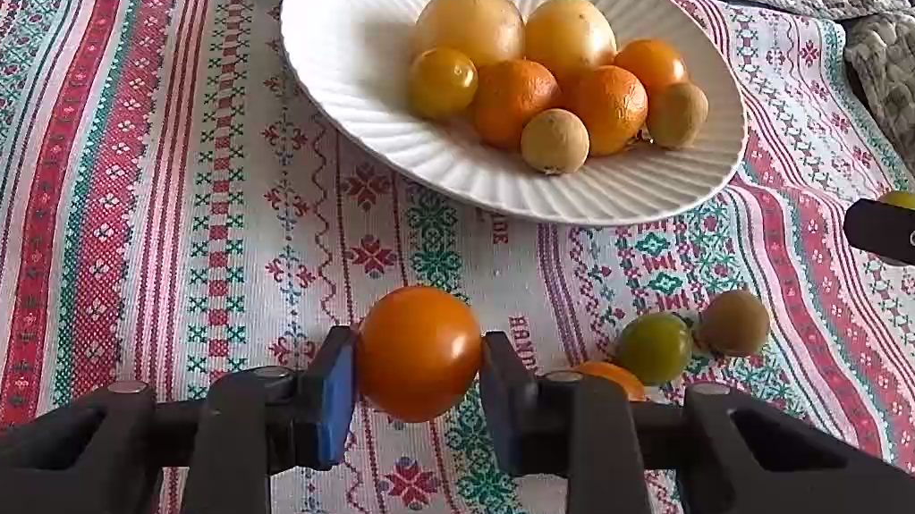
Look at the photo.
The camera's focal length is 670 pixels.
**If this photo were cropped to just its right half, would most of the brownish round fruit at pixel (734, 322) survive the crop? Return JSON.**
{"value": "yes"}

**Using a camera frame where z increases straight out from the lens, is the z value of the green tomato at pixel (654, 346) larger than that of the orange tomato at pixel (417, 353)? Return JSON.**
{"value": "yes"}

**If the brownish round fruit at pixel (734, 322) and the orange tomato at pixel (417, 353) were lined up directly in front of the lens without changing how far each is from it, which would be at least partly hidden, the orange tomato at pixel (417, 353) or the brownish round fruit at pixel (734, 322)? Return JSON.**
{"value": "the brownish round fruit"}

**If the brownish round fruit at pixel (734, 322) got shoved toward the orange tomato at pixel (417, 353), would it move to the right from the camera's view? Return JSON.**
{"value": "no"}

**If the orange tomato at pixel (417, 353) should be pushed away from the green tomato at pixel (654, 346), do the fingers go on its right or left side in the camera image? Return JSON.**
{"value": "right"}

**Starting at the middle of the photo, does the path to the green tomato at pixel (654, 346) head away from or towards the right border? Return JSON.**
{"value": "towards"}

